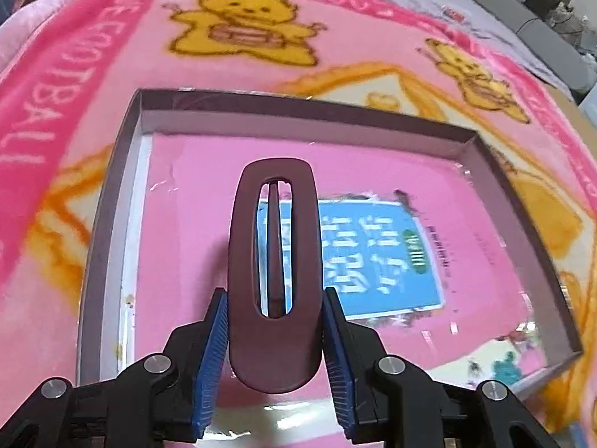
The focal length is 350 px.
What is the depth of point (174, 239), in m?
0.20
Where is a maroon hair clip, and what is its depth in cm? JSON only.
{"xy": [274, 351], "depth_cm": 10.7}
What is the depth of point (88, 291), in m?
0.13
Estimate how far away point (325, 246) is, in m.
0.21
